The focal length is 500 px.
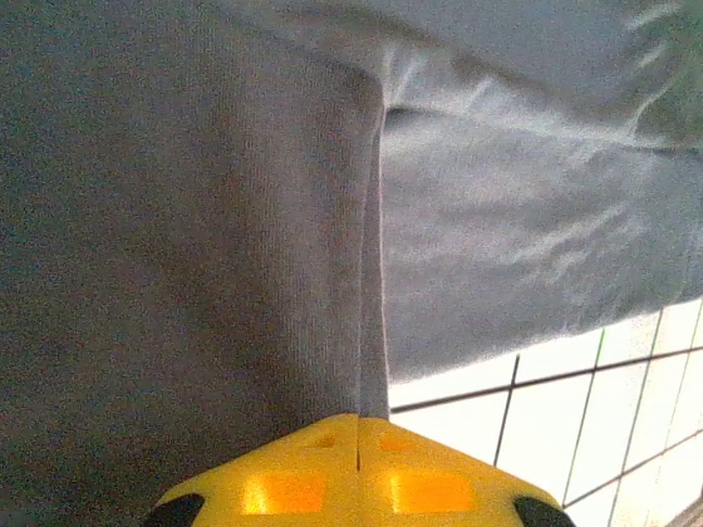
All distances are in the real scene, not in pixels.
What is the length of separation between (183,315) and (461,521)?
9.0 centimetres

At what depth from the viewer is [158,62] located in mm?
117

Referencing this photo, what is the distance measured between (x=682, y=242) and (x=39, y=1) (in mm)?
414

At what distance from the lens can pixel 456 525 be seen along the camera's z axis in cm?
6.1

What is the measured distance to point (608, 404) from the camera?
35.5cm

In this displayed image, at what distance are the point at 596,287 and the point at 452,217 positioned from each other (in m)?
0.148

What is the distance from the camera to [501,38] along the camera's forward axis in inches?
7.73

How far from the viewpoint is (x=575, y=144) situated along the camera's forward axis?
247 millimetres

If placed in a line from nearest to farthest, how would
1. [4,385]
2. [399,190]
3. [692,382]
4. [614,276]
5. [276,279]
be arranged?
[4,385] → [276,279] → [399,190] → [614,276] → [692,382]

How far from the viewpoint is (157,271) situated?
0.125 meters

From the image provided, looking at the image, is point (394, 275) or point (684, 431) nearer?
point (394, 275)

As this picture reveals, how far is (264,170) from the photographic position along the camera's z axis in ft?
0.433

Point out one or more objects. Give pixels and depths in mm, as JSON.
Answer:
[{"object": "t-shirt", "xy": [514, 208], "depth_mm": 224}]

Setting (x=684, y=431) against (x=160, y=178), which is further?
(x=684, y=431)

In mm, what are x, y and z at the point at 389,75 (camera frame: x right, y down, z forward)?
(12, -57, 151)

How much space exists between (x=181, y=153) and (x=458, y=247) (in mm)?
120

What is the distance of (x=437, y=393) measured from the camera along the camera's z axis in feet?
0.725

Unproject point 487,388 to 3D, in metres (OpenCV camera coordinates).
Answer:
(0.068, 0.062, 0.247)
